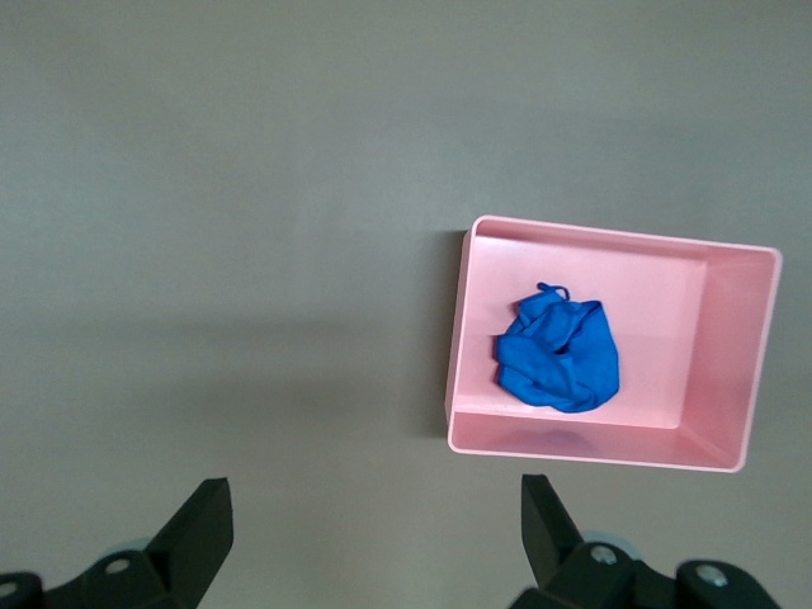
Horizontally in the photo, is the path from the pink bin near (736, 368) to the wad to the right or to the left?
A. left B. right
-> A.
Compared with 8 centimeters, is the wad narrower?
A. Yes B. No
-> B.
